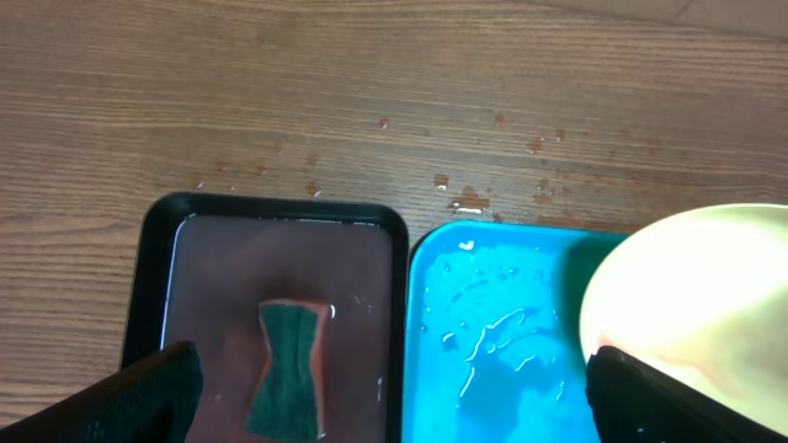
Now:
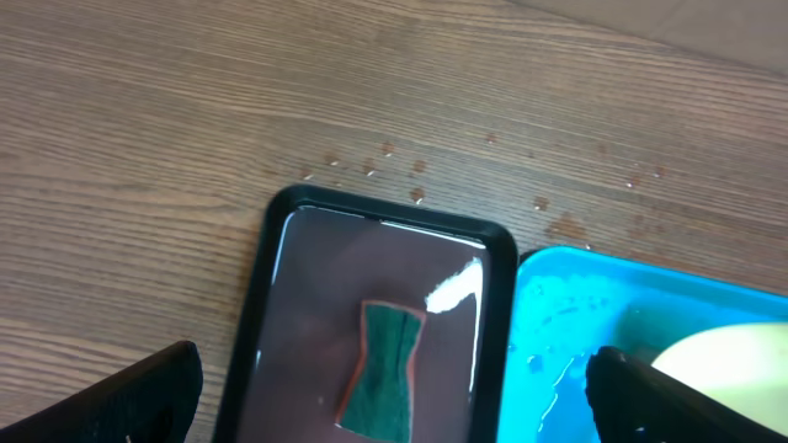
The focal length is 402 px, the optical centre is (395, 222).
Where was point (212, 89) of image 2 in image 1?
[91, 108]
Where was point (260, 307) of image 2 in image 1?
[158, 321]
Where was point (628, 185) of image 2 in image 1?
[529, 151]
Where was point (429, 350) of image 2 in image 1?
[337, 342]
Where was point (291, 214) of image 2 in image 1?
[181, 224]
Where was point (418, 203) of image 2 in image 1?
[314, 196]
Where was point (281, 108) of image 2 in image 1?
[165, 120]
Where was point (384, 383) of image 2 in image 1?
[285, 381]
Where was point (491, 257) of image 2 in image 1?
[391, 241]
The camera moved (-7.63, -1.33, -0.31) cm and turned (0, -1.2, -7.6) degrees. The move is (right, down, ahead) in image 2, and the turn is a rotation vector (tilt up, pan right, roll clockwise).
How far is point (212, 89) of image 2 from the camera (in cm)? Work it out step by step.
Same point in image 1: (91, 108)
Lens distortion: small
Corrected for the turn = (91, 108) rotated by (0, 1.2, 7.6) degrees = (121, 72)
Shift in x = 121 − 212 = -91 px
Pixels from centre = 121 − 395 = -274 px
Depth = (focal length × move right − pixels from centre × move ahead) / shift = (402 × (-7.63) − (-274) × (-0.31)) / (-91) = (-3067.26 − 84.94) / (-91) = -3152.2 / (-91) = 34.6 cm
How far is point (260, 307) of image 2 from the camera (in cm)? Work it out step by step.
Same point in image 1: (158, 321)
Lens distortion: small
Corrected for the turn = (158, 321) rotated by (0, 1.2, 7.6) degrees = (158, 289)
Shift in x = 158 − 260 = -102 px
Pixels from centre = 158 − 395 = -237 px
Depth = (focal length × move right − pixels from centre × move ahead) / shift = (402 × (-7.63) − (-237) × (-0.31)) / (-102) = (-3067.26 − 73.47) / (-102) = -3140.73 / (-102) = 30.8 cm
